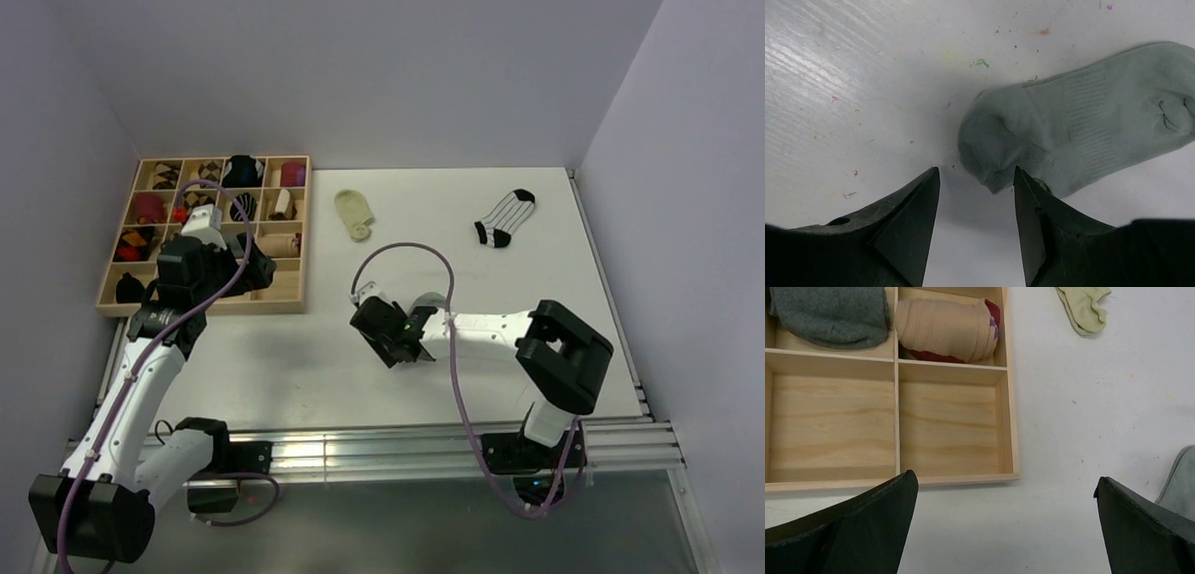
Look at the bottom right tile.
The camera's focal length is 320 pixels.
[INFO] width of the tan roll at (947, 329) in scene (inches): 2
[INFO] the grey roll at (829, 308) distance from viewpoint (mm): 288
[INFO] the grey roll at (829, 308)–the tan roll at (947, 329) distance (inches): 4
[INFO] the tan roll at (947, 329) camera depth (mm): 302
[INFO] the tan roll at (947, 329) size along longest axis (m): 0.10
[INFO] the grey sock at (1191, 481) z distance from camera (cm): 45
